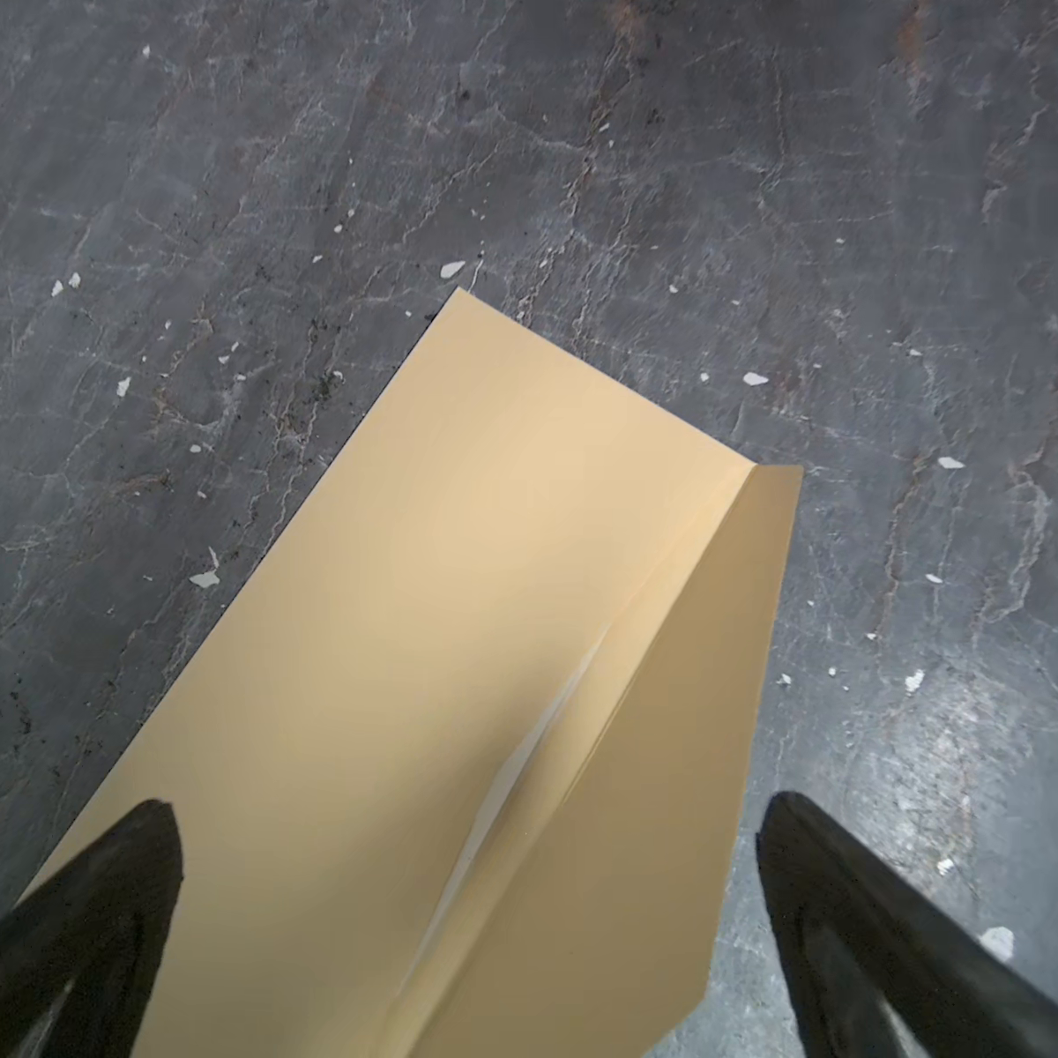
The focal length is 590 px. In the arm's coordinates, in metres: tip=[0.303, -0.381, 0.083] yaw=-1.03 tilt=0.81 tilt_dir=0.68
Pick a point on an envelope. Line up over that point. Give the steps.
Envelope: pixel (444, 747)
Spot straight below the gripper: (502, 794)
Gap right in the picture ≈ -0.015 m
Gap up in the picture ≈ 0.011 m
Picture right, in the arm's axes = (cos(yaw), sin(yaw)) = (cos(-1.03), sin(-1.03)) = (0.515, -0.857)
Picture up, in the arm's axes = (-sin(yaw), cos(yaw)) = (0.857, 0.515)
Move = gap right × picture right + gap up × picture up = -0.015 × (0.515, -0.857) + 0.011 × (0.857, 0.515) = (0.002, 0.019) m
Goal = tip + move = (0.303, -0.381) + (0.002, 0.019) = (0.305, -0.362) m
Length of the move = √(0.002² + 0.019²) = 0.019 m
Lined up before moving (within 0.02 m)? 0.019 < 0.02, so yes
